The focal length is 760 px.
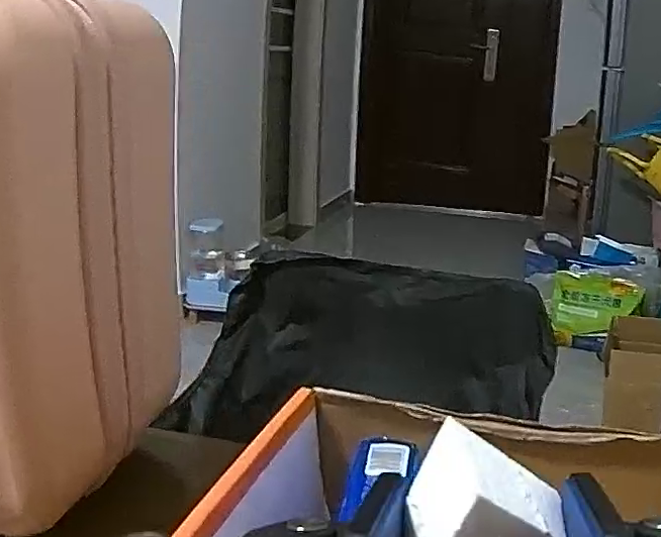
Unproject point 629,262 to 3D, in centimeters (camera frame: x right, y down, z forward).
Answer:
(102.4, -2.5, 247.1)

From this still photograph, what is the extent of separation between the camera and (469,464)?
125 mm

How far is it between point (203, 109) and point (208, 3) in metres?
0.396

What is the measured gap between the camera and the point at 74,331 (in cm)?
29.7

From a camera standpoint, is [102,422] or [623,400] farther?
[623,400]

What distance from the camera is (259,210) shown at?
3.507m

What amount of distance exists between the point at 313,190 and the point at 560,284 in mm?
1801

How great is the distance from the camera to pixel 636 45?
8.151 ft

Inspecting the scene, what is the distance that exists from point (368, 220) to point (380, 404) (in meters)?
4.093

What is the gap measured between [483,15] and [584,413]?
9.746ft

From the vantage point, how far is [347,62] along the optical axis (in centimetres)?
441.9

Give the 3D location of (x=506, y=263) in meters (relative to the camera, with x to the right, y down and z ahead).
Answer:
(0.834, -0.024, 3.531)

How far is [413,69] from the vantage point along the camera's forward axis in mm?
4471

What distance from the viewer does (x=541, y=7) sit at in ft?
13.638

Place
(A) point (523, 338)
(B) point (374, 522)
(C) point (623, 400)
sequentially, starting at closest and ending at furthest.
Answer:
1. (B) point (374, 522)
2. (A) point (523, 338)
3. (C) point (623, 400)

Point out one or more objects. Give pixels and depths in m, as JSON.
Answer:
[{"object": "open cardboard box", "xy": [250, 491], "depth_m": 0.254}, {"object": "white block", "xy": [482, 521], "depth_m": 0.120}]

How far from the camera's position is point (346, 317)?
1.109 m

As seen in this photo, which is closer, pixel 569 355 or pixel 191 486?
pixel 191 486
